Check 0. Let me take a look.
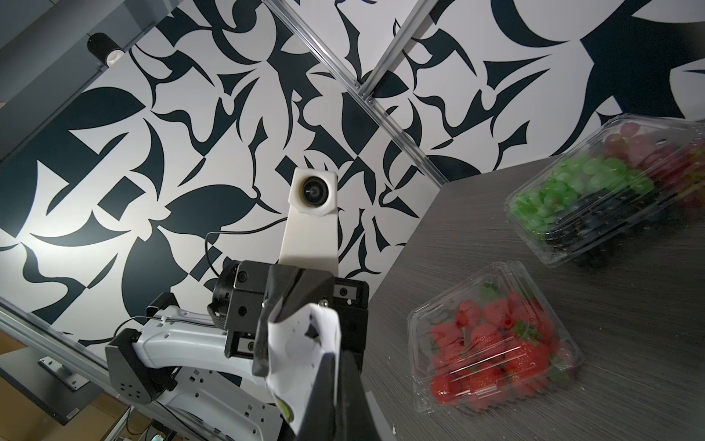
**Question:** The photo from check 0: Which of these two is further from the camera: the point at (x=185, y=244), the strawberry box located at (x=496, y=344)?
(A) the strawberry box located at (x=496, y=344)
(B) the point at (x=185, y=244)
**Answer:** (B) the point at (x=185, y=244)

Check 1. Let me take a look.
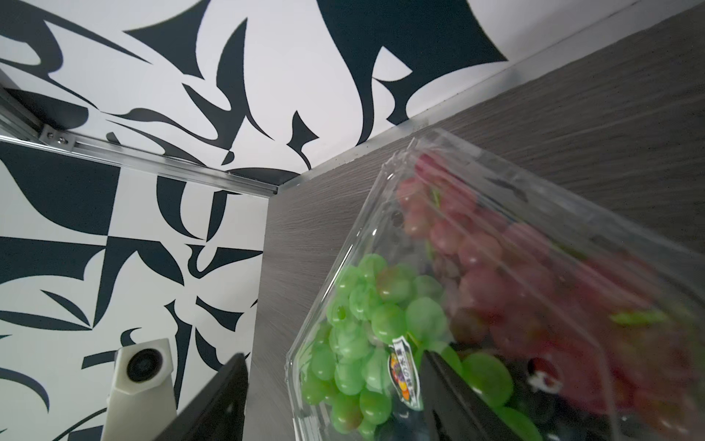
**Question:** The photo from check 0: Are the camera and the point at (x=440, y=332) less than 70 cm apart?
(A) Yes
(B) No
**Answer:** (A) Yes

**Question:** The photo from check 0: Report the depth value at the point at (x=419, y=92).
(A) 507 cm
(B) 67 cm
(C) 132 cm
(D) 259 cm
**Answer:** (B) 67 cm

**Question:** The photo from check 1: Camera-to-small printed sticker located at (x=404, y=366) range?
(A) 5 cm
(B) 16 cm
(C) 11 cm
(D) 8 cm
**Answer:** (C) 11 cm

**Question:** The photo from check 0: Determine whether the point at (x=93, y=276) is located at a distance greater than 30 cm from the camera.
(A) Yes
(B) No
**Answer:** (A) Yes

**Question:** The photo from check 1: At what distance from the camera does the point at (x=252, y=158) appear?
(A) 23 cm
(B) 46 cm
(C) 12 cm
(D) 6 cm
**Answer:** (B) 46 cm

